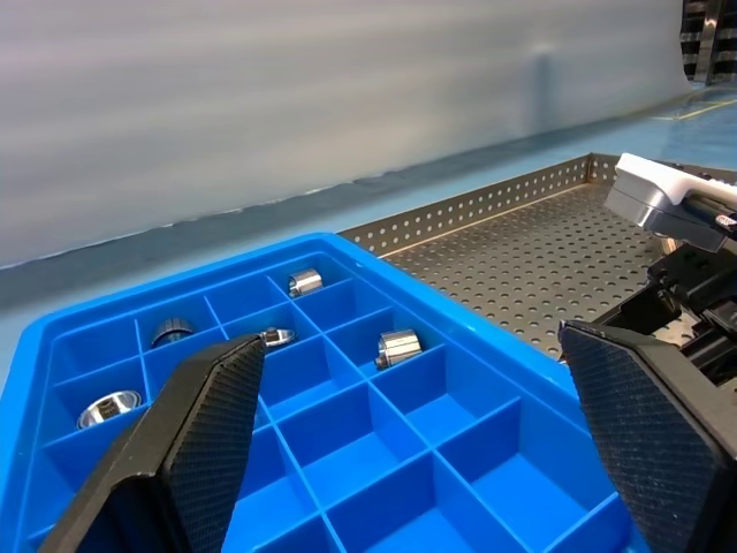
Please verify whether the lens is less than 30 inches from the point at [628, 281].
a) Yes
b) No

a

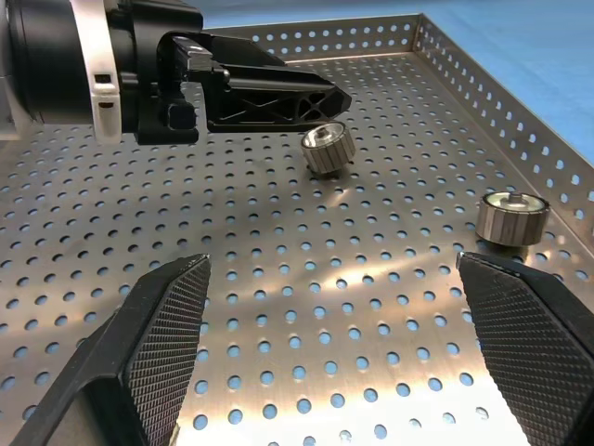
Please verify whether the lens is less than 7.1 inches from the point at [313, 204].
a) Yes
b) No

b

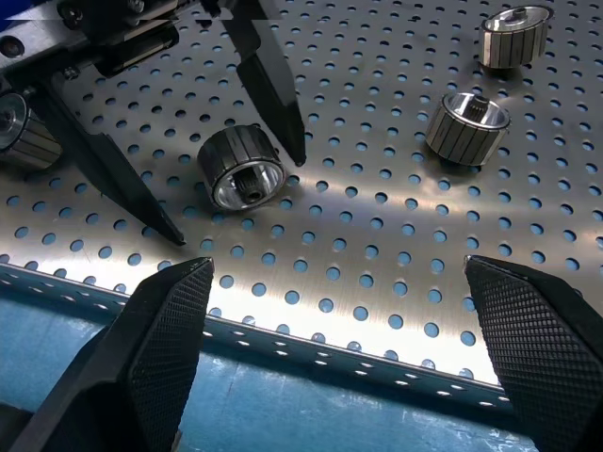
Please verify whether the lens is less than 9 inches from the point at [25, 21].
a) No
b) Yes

b

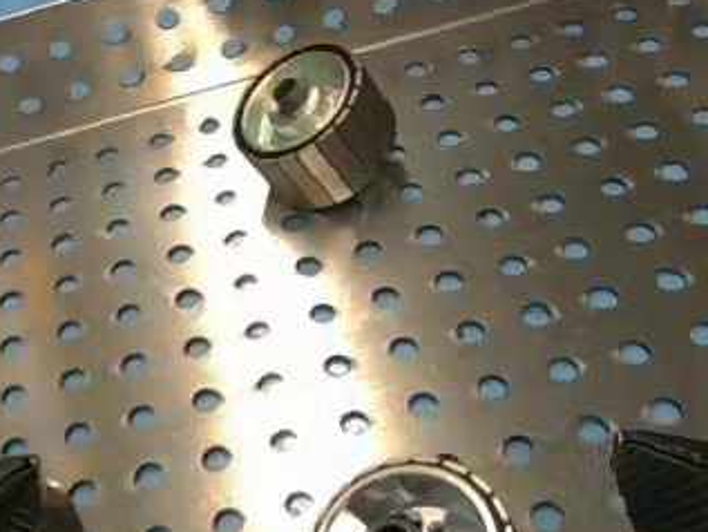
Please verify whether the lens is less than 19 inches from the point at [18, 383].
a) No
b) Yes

b

